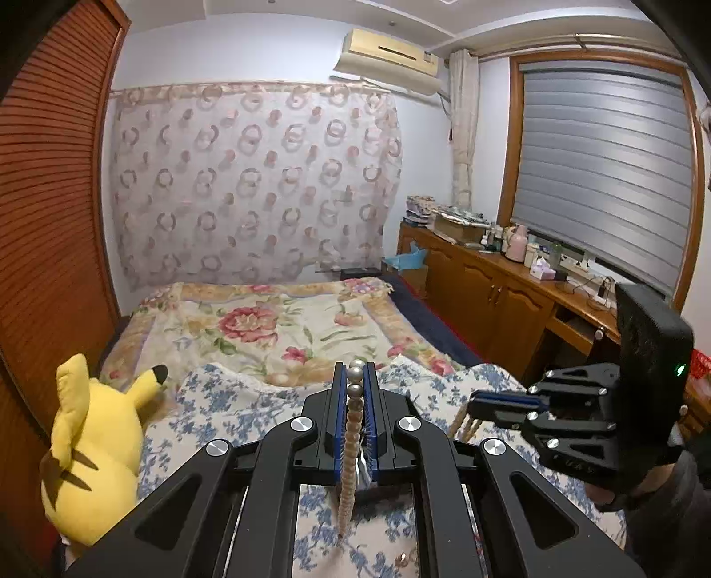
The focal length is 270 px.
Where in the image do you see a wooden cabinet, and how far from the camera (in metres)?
(502, 293), 1.437 metres

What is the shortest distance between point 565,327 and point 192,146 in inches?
99.39

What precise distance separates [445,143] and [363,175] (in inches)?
35.78

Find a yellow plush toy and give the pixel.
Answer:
(93, 444)

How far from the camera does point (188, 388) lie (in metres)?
0.625

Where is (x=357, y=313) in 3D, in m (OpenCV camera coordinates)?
(0.014, 0.050, 1.269)

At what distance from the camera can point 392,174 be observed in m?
2.077

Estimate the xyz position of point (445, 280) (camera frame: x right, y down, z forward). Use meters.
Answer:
(0.653, -0.156, 1.886)

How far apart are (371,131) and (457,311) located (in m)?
1.528

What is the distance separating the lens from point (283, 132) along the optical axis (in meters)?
1.653

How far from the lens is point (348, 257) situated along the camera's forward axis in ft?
7.467

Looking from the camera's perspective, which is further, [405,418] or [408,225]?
[408,225]

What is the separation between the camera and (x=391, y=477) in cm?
6.5

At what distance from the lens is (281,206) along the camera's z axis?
190.1 cm

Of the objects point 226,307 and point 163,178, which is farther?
point 163,178

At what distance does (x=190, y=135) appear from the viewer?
4.558ft

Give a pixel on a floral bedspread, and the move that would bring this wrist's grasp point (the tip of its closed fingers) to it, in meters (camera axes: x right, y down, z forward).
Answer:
[266,329], offset (-0.364, 0.075, 0.953)

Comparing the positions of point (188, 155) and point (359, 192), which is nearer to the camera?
point (188, 155)

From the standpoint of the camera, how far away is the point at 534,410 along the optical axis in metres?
0.147

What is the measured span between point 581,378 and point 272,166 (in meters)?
2.050
